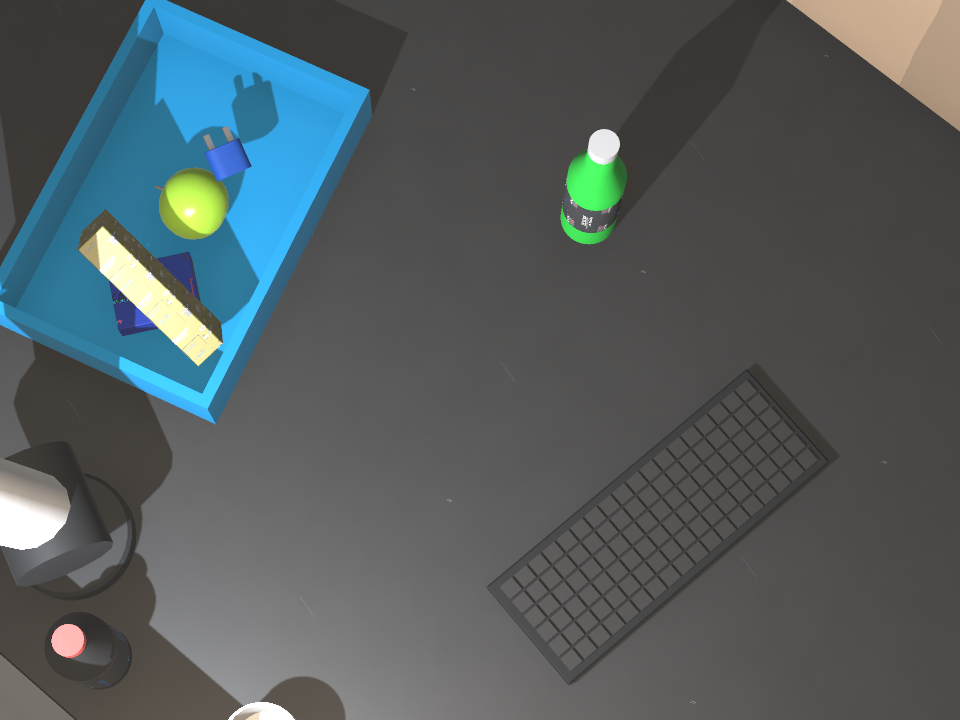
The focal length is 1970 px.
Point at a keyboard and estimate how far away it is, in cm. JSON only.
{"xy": [657, 526], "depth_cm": 203.2}
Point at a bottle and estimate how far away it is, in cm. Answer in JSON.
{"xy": [87, 651], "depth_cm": 185.9}
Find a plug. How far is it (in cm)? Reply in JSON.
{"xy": [226, 156], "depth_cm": 204.9}
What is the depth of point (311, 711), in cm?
199.6
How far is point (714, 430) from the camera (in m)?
2.057
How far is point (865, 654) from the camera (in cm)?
201.7
